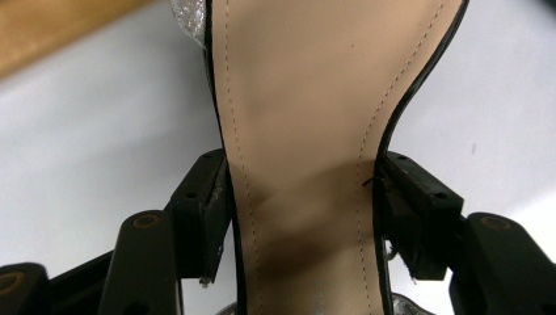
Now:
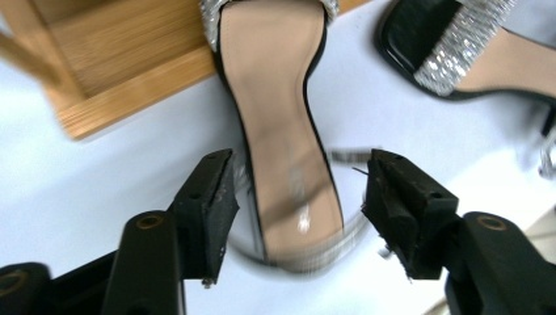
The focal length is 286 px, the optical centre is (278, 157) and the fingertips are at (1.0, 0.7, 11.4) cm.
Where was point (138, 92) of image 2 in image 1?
[58, 12]
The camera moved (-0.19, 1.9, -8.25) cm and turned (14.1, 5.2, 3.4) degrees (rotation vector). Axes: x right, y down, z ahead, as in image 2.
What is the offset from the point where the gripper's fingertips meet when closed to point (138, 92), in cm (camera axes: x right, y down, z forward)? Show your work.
In image 1: (58, 12)
Lens distortion: small
Without the rotation = (58, 12) rotated by (-14.1, -5.2, -3.4) degrees = (29, 98)
Shift in x = 29 - 138 = -109 px
Pixels from centre = 29 - 278 = -249 px
Depth = (focal length · move right - pixels from centre · move ahead) / shift = (286 · (-0.19) - (-249) · (-8.25)) / (-109) = (-54.34 - 2054.25) / (-109) = -2108.59 / (-109) = 19.3 cm
Right of the camera = (x - centre x) · depth / focal length = (138 - 278) · 19.3 / 286 = -9.4 cm
Down from the camera = (y - centre y) · depth / focal length = (92 - 157) · 19.3 / 286 = -4.4 cm
From the fingertips = (right, down, depth) - fingertips = (-9.4, -4.4, 19.3) - (1.0, 0.7, 11.4) = (-10.4, -5.1, 7.9) cm
If I closed now, would that point be between the fingertips? no
